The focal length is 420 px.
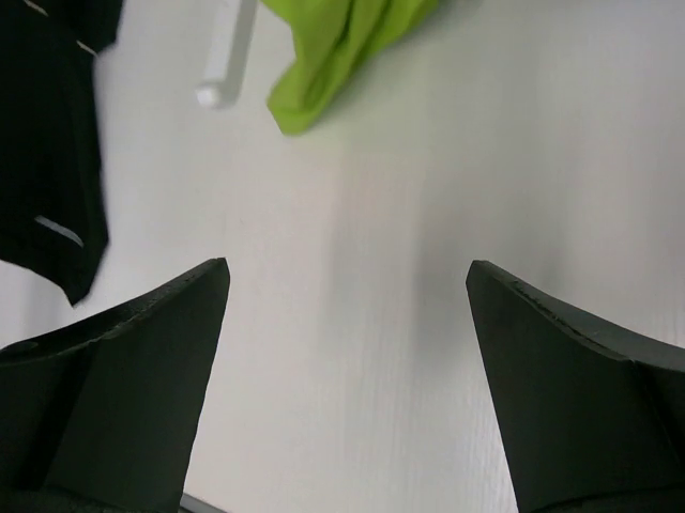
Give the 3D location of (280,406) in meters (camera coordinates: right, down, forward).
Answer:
(-0.051, 0.133, 0.307)

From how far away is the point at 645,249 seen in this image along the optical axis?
219 millimetres

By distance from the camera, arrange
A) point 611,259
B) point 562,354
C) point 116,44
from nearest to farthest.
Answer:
point 562,354, point 611,259, point 116,44

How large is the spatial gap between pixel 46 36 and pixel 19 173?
0.163 meters

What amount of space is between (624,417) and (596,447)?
0.038ft

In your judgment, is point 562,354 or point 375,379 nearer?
point 562,354

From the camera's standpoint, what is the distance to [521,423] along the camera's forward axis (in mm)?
106

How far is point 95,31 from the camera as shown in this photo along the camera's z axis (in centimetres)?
53.8

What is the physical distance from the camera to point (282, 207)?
13.59 inches

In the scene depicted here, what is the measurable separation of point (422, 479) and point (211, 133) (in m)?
0.345

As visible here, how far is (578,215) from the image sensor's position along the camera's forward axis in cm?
23.8

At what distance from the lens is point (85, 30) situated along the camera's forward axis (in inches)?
21.07

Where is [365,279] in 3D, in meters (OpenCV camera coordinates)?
(0.012, 0.035, 0.294)

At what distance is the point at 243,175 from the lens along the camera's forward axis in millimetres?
376

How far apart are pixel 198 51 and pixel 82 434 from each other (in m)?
0.454

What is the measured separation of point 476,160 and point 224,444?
289 mm

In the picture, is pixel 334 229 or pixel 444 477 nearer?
pixel 444 477

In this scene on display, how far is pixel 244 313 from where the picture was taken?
0.341 meters

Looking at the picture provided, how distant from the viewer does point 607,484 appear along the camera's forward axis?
71mm

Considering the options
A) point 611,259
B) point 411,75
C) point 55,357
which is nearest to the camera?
point 55,357

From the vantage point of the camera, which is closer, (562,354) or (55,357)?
(55,357)

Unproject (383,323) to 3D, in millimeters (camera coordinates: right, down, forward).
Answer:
(24, 63, 280)

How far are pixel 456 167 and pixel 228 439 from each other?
0.893 ft
